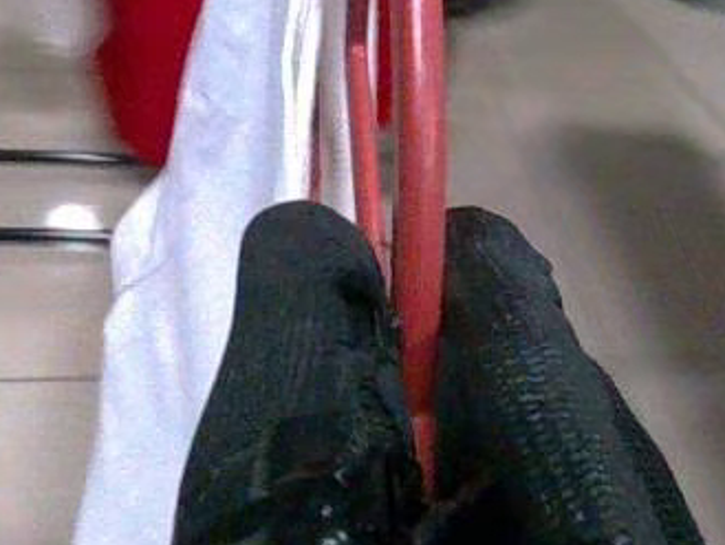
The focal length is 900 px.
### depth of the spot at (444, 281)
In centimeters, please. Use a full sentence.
Seen from the camera, the spot at (444, 281) lies at a depth of 7.8 cm.

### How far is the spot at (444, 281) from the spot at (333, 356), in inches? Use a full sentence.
The distance from the spot at (444, 281) to the spot at (333, 356) is 0.6 in.

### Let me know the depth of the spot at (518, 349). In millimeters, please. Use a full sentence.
The spot at (518, 349) appears at a camera distance of 69 mm.

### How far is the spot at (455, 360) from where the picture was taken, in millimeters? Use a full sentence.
The spot at (455, 360) lies at roughly 72 mm from the camera.

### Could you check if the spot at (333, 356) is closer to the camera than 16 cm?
Yes

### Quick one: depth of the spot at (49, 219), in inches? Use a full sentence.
The spot at (49, 219) appears at a camera distance of 40.6 in.

